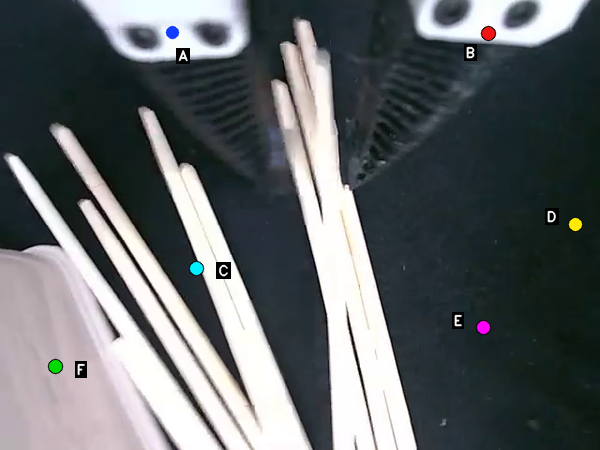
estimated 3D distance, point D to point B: 0.097 metres
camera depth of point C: 0.157 metres
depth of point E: 0.142 metres
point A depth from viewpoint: 0.075 metres
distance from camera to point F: 0.124 metres
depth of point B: 0.074 metres
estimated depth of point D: 0.144 metres
